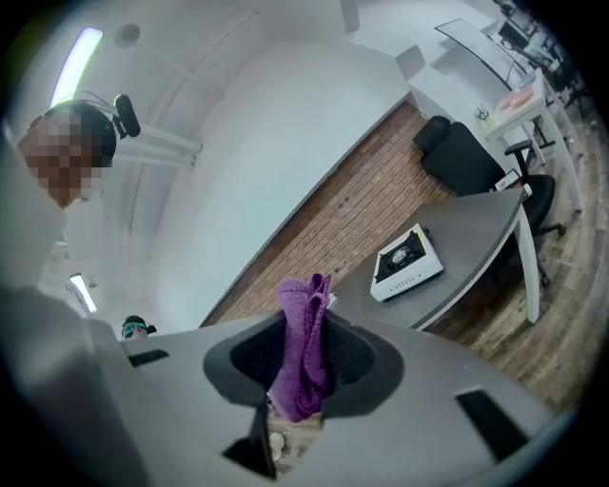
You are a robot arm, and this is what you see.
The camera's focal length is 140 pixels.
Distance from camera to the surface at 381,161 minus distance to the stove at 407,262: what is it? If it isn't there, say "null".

~52.1 centimeters.

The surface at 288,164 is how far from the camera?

~103.6 centimeters.

